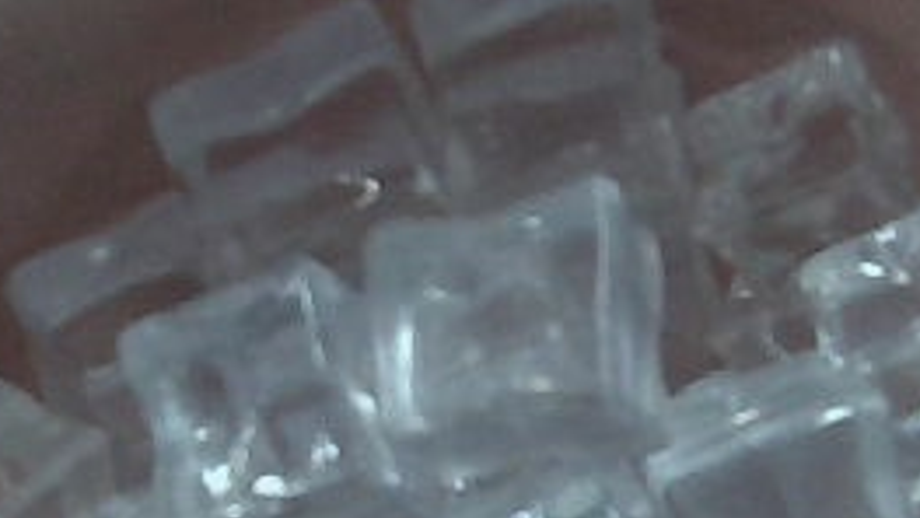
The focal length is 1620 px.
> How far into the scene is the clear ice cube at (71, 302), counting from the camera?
16.6 cm.
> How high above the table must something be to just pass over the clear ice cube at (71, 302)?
5.2 cm.
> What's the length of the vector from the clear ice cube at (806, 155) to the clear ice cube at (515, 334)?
3.7 cm.
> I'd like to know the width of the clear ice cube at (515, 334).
2.8 cm.
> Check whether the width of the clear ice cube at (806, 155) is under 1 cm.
No.
